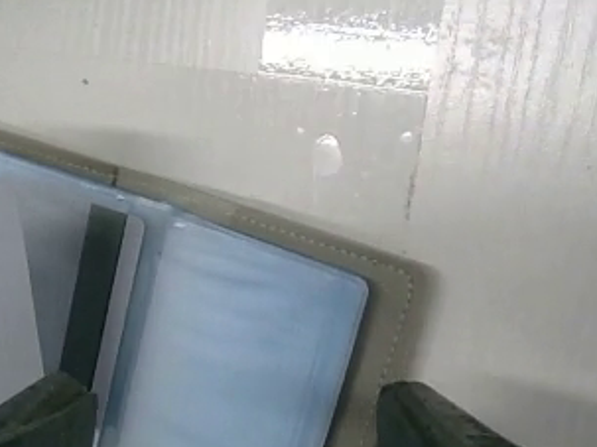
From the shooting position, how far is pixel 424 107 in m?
0.20

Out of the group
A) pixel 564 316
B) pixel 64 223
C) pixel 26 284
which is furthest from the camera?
pixel 64 223

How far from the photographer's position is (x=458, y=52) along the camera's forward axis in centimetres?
20.1

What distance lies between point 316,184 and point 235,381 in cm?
6.0

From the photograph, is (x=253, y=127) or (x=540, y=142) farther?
(x=253, y=127)

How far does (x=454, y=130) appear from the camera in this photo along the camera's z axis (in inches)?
7.95

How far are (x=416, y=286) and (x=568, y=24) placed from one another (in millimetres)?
72

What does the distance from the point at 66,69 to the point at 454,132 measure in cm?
12.4

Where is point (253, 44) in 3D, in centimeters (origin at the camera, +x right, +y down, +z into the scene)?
(-1.3, -5.0, 22.2)

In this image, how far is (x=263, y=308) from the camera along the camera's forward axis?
0.21 metres

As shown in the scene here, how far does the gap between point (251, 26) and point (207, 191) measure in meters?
0.05

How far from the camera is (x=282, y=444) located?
0.21 metres

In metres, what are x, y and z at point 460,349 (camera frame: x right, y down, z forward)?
(0.042, 0.033, 0.202)

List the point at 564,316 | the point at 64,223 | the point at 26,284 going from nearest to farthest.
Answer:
1. the point at 564,316
2. the point at 26,284
3. the point at 64,223

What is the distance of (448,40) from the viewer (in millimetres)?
202

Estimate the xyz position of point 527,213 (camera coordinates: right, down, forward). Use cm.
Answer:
(5.6, -0.2, 19.6)

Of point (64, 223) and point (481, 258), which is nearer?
point (481, 258)

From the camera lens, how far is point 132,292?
0.23 metres

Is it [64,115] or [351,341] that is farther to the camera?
[64,115]

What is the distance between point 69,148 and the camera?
0.809ft

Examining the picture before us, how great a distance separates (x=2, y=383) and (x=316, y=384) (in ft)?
0.29

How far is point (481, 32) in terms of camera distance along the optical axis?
0.20 metres

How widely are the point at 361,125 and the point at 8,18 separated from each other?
0.13 metres
